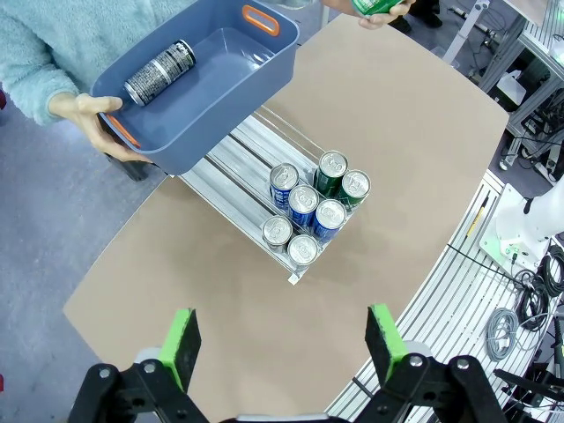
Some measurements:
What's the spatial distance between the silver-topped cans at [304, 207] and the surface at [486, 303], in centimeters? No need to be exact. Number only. 65
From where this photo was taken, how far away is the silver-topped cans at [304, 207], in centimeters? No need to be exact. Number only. 53
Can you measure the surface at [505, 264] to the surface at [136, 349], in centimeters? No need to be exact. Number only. 100
